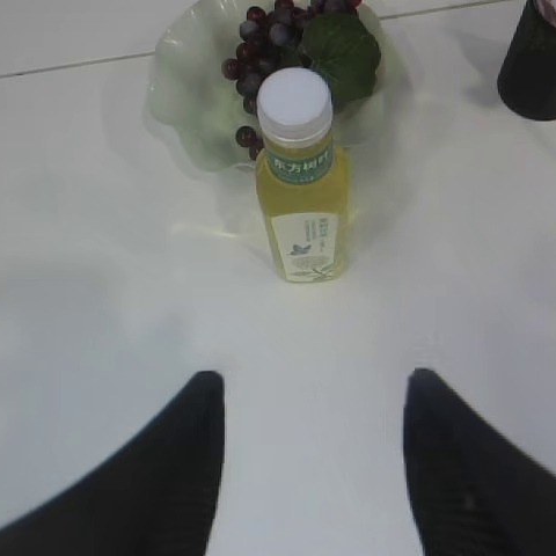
Q1. What's the approach-axis offset to the pen holder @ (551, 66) from the fingertips? No need to be exact.
A1. Only counting the approach direction, the pen holder is forward of the fingertip plane by 397 mm.

Q2. From the wrist cam's point of view, where is the pen holder relative to the gripper's aim, horizontally and vertically? No need to be exact.
A2. To point right at the pen holder, I need to shift 199 mm to the right and 51 mm up.

Q3. Before approaching the yellow-green bottle, how far must I move horizontally and vertically to be lined up? No need to be exact.
A3. In the plane perpendicular to the gripper's axis, the tool must move to align with the yellow-green bottle by 5 mm to the left and 4 mm up.

Q4. Question for the scene: gripper goes 500 mm ahead in its facing direction — is the yellow-green bottle still beyond it? Return a boolean.
A4. false

